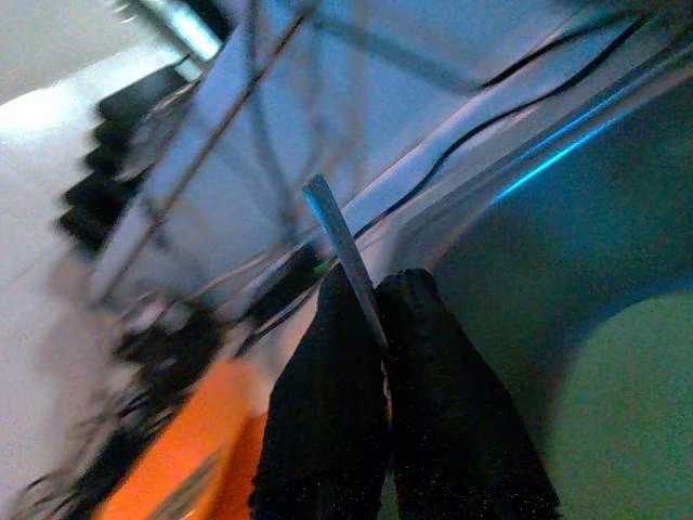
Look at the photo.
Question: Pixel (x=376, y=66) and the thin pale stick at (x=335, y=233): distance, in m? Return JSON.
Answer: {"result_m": 0.361}

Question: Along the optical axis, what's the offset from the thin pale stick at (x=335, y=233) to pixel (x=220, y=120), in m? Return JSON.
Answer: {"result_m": 0.385}

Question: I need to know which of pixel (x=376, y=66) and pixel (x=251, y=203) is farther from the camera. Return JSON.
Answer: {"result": "pixel (x=251, y=203)"}

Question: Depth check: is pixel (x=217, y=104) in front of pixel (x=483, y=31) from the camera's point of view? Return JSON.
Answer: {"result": false}

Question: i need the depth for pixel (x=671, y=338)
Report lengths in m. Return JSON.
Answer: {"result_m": 0.307}

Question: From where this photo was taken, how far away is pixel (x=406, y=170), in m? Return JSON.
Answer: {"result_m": 0.451}

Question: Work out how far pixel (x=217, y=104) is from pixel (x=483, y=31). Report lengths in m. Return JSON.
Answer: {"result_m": 0.264}

